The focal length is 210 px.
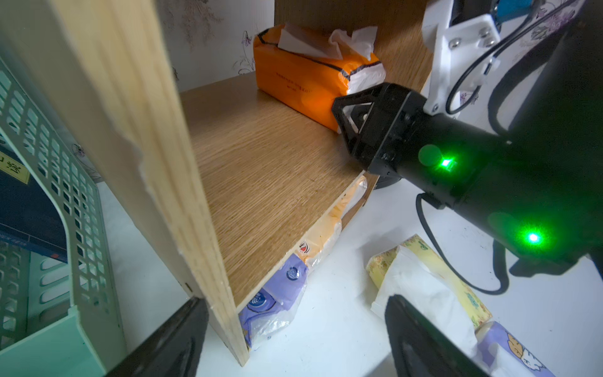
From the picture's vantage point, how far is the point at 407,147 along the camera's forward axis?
0.18m

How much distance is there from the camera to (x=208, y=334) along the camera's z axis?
261mm

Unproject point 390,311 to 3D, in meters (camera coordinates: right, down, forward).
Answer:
(0.041, 0.051, 0.093)

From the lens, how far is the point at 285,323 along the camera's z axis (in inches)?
10.42

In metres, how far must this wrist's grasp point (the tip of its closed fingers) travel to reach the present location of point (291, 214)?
0.09

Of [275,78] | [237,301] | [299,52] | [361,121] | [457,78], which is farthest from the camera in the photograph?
[275,78]

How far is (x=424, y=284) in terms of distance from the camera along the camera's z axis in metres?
0.26

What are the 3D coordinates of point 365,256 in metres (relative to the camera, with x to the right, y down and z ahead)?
(0.114, 0.112, 0.358)

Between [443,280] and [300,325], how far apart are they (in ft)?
0.64

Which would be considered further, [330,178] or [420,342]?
[330,178]

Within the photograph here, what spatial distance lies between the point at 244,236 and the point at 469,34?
0.21 meters

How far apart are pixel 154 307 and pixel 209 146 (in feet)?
0.70

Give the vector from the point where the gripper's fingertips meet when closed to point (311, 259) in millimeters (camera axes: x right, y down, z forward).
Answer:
(18, 40, 185)

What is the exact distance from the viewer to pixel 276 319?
0.811ft

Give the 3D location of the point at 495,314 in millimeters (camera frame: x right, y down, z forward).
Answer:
(301, 182, 320)

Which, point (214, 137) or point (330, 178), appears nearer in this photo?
point (330, 178)

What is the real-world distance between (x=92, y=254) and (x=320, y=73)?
35.4 centimetres

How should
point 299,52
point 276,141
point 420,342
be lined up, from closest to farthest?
1. point 420,342
2. point 276,141
3. point 299,52

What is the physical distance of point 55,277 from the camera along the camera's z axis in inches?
11.05

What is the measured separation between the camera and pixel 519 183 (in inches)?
4.81

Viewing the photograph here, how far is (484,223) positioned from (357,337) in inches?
8.71

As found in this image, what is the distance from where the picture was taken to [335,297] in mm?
309

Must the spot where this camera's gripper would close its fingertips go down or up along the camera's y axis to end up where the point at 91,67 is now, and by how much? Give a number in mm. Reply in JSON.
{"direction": "up", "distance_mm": 73}

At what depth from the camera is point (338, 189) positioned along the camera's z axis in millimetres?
205

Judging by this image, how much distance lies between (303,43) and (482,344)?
1.262ft

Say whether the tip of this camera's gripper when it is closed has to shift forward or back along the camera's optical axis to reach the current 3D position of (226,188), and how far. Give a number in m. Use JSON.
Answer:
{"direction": "forward", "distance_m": 0.095}
